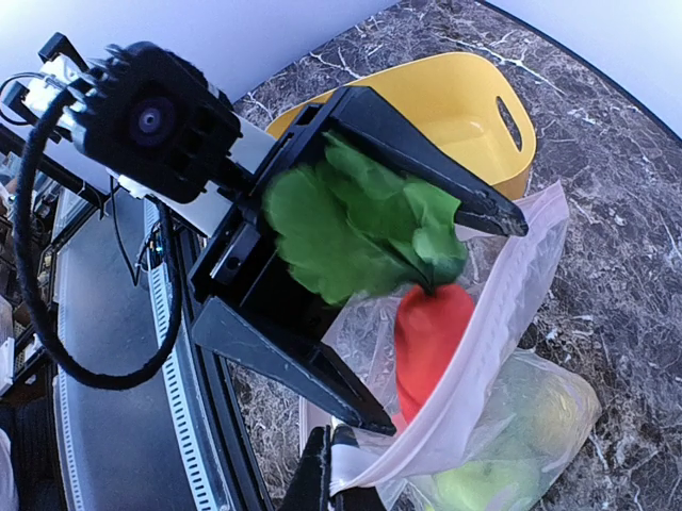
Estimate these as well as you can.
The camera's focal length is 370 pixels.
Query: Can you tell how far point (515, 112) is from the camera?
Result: Somewhere near 33.7 centimetres.
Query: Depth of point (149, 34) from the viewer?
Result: Around 58.8 centimetres.
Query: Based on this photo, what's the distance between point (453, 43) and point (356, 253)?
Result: I get 60.0 centimetres.
